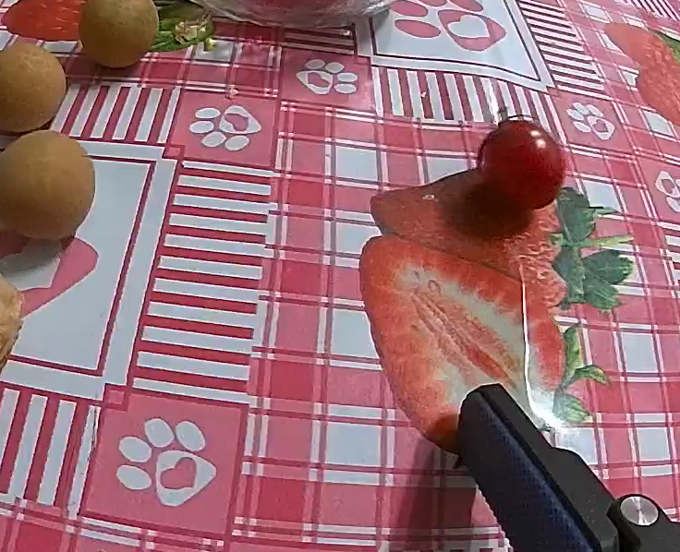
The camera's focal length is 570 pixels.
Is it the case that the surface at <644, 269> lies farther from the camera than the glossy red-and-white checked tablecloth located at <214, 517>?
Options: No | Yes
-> Yes
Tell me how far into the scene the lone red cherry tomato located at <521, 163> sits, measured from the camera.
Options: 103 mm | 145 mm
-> 145 mm
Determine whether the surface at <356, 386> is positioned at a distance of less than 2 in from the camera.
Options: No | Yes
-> No
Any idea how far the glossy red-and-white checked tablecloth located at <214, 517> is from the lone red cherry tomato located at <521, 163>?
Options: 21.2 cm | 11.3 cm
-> 11.3 cm
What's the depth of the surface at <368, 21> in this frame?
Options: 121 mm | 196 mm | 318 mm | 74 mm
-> 196 mm
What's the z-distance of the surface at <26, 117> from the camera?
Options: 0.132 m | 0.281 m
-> 0.132 m
